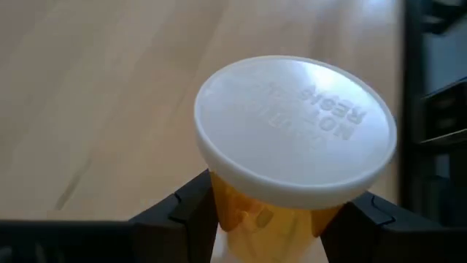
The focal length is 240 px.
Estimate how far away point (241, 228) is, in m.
0.076
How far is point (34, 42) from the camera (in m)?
0.197
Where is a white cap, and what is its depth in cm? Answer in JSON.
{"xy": [295, 125], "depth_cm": 6.1}
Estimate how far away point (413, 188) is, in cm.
19.1
